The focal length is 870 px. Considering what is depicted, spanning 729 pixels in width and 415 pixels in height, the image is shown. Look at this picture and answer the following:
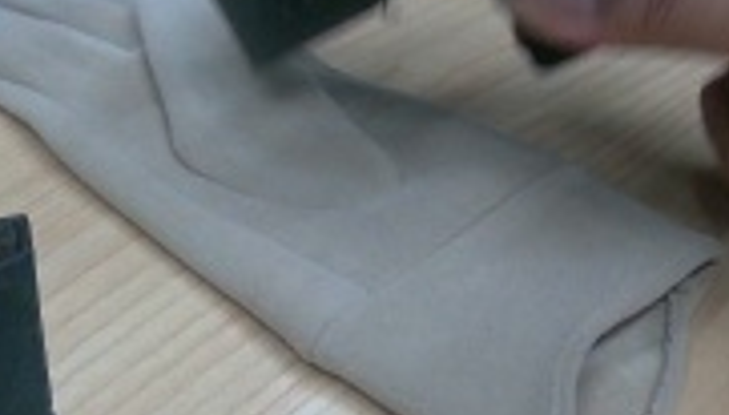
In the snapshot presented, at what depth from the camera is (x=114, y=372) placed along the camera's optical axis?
0.170 m

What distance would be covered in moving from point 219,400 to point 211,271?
0.121 feet

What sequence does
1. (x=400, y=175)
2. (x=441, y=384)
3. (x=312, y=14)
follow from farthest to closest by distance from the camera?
(x=400, y=175), (x=312, y=14), (x=441, y=384)

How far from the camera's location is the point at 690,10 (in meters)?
0.160

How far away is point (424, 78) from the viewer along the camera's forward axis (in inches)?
10.60

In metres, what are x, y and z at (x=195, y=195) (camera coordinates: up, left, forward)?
(0.003, 0.042, 0.216)

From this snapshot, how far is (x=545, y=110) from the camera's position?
0.838ft

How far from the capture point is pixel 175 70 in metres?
0.231

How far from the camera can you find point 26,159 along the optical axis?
0.753 ft

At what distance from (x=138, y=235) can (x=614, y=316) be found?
0.109 meters

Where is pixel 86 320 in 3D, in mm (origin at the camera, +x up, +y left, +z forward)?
(-23, 58, 181)

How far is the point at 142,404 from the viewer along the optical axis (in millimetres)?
164

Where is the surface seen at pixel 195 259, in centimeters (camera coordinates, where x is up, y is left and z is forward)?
(-1.2, 3.8, 19.7)

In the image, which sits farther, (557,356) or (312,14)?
(312,14)

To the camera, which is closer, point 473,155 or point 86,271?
point 86,271

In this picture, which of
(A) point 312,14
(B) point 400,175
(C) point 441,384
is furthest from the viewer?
(B) point 400,175

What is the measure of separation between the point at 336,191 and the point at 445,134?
0.121 feet

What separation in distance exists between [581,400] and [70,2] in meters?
0.188

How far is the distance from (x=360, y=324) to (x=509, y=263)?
0.038 metres

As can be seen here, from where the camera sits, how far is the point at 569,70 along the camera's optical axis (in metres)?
0.276

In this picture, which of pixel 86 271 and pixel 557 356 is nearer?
pixel 557 356

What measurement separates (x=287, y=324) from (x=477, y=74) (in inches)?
4.86

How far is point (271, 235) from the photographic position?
204 millimetres
